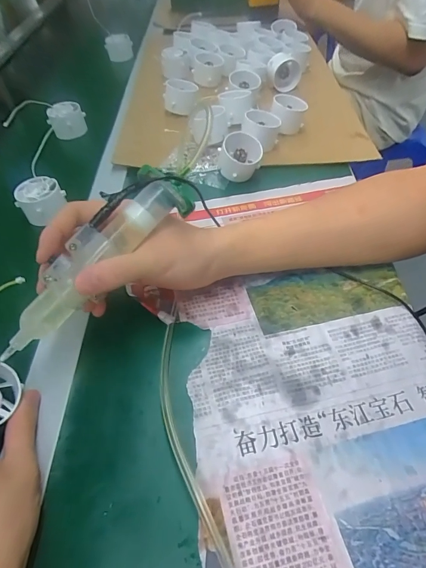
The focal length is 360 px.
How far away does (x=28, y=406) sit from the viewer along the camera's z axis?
268mm

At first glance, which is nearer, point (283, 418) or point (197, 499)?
point (197, 499)

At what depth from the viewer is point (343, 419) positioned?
27.1cm

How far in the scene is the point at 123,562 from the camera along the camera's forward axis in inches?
8.64

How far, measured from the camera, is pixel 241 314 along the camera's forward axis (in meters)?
0.333

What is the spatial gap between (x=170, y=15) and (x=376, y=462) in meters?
1.028

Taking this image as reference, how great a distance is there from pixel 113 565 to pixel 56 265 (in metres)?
0.195

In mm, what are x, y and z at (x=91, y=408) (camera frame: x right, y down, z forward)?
(-95, 97, 280)

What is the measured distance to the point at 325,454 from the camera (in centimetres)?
25.6

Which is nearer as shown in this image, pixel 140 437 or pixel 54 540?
pixel 54 540

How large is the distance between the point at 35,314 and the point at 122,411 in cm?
9.8

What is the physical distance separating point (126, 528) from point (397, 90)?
3.503ft

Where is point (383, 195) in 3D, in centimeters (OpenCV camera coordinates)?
(15.5, -8.1, 32.7)

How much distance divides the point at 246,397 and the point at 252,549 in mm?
96

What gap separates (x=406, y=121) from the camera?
0.969 metres

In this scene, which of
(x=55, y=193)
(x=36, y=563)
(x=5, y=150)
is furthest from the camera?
(x=5, y=150)

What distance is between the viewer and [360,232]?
32.9cm

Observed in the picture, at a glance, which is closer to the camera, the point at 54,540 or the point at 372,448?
the point at 54,540

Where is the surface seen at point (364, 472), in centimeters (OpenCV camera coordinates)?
(10.5, 13.0, 24.8)

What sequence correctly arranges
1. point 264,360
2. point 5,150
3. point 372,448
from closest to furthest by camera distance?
point 372,448 < point 264,360 < point 5,150

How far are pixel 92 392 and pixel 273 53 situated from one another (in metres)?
0.631

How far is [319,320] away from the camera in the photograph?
327mm

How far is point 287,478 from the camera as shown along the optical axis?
0.247m
